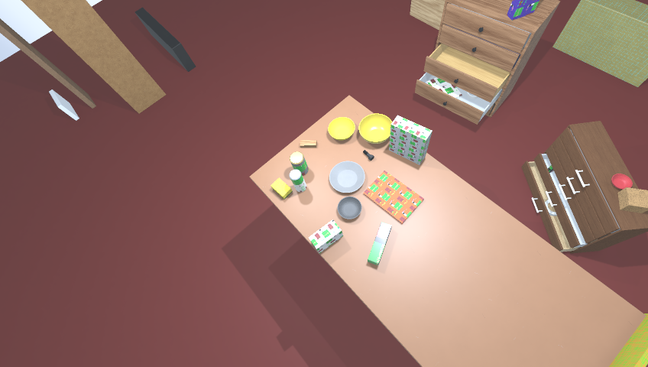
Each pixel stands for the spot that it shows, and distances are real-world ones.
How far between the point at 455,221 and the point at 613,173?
1.159 m

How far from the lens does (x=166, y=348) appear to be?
2159 millimetres

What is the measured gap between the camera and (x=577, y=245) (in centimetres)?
191.3

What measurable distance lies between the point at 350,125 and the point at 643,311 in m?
2.047

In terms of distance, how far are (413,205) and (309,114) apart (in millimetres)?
1728

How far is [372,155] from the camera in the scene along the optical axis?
1492mm

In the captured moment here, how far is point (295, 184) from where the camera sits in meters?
1.416

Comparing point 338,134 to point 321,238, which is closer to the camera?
point 321,238

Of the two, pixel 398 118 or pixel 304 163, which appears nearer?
pixel 398 118

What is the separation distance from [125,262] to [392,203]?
2.201m

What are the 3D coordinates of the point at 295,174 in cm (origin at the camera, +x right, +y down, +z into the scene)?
(-12.4, -3.8, 137.9)

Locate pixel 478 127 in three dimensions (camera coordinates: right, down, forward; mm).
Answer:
(1240, -450, 2559)

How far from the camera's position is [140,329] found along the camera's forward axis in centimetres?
223.7

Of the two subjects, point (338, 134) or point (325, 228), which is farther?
point (338, 134)

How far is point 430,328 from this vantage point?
1.170 meters

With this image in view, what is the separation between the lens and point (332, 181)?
4.820 ft

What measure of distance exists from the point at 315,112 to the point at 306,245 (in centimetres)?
120.3

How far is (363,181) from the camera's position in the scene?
144.2 centimetres

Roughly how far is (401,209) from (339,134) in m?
0.491

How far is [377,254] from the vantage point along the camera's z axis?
127.7cm

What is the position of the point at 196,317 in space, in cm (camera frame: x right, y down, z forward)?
(-88.4, 93.2, 222.0)
